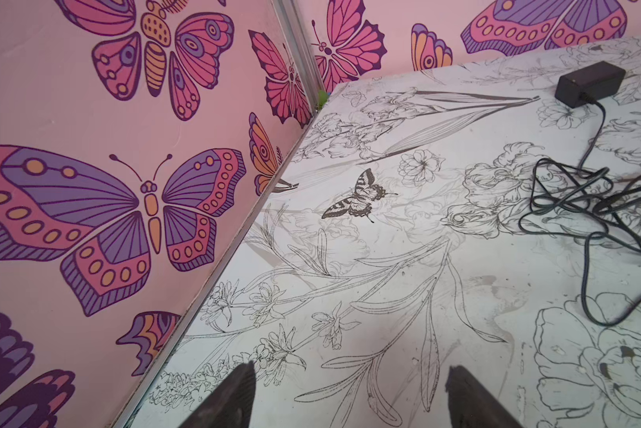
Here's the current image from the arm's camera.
How should the TCP move, along its own three axes, to reach the black power adapter @ column 589, row 84, in centimeters? Tell me briefly. Answer: Should be 27.2 cm right, 9.2 cm up and 26.5 cm forward.
